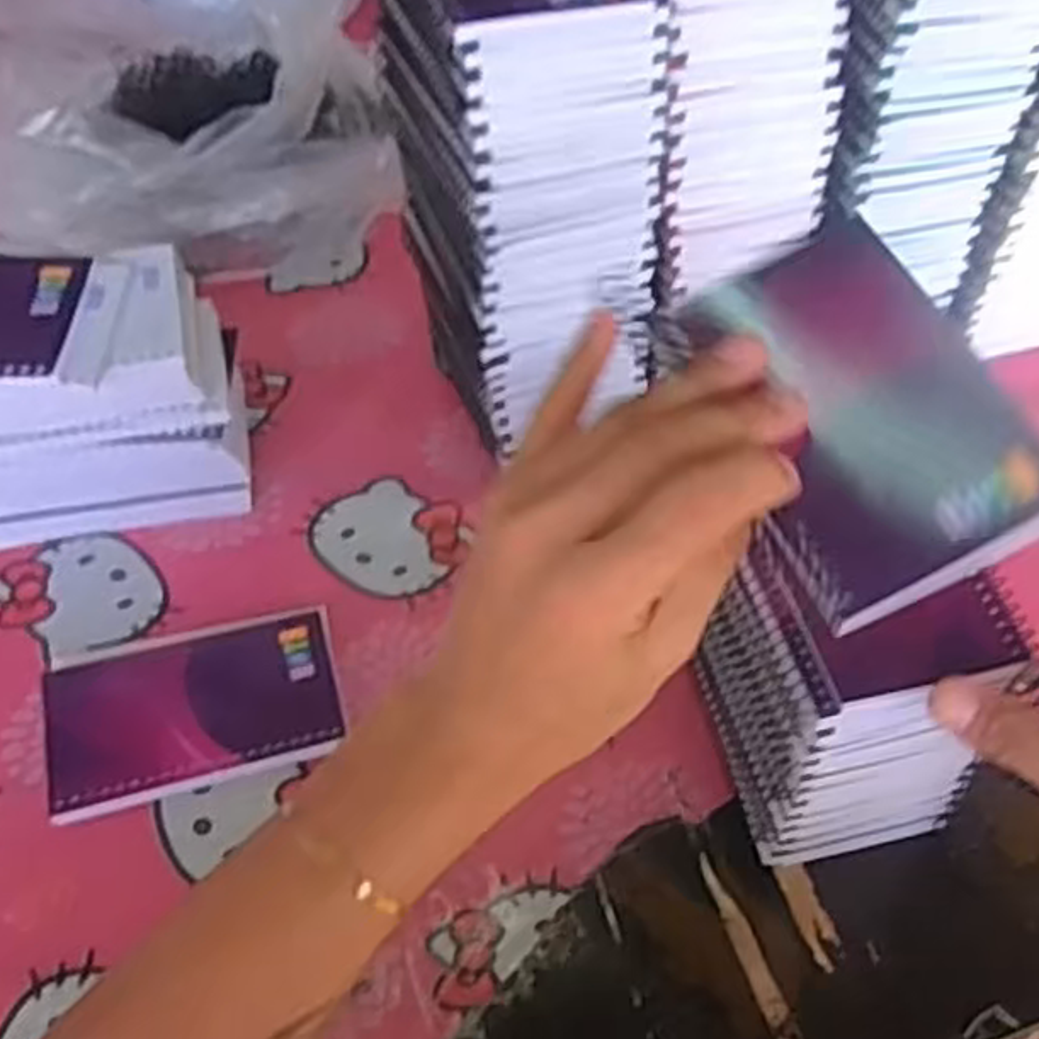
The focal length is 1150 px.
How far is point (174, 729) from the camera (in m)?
0.529
